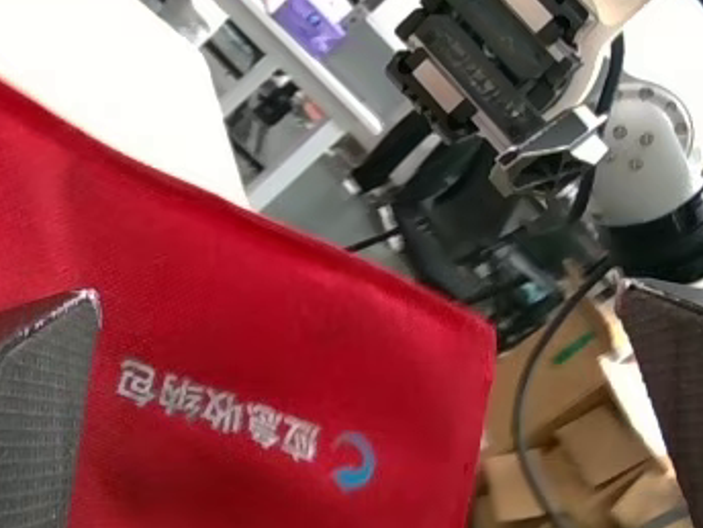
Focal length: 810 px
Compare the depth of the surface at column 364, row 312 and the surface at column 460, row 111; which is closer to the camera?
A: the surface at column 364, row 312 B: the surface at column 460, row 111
A: the surface at column 364, row 312
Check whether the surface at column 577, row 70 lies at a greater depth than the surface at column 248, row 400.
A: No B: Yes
B: Yes
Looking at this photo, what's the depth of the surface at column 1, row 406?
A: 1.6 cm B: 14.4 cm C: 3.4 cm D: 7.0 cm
D: 7.0 cm
